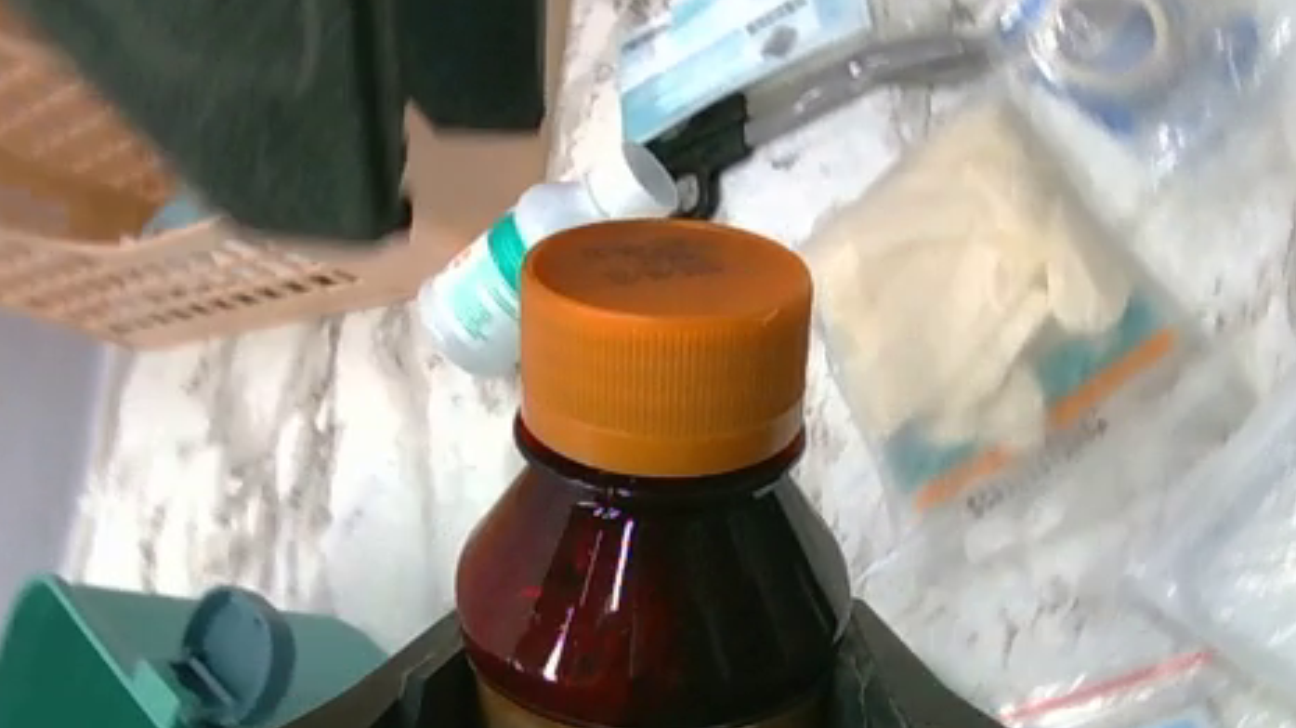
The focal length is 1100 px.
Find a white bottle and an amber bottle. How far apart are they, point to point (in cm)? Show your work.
White bottle: at (472, 294), depth ≈ 38.4 cm
Amber bottle: at (653, 584), depth ≈ 10.5 cm
Offset in the image plane ≈ 11.0 cm
Depth offset = 38.4 - 10.5 = 27.9 cm
Total distance = √(offset in the image plane² + depth offset²) = √(11.0² + 27.9²) = 30.0 cm
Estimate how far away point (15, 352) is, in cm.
62.1
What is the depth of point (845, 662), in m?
0.118
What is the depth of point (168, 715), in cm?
29.9
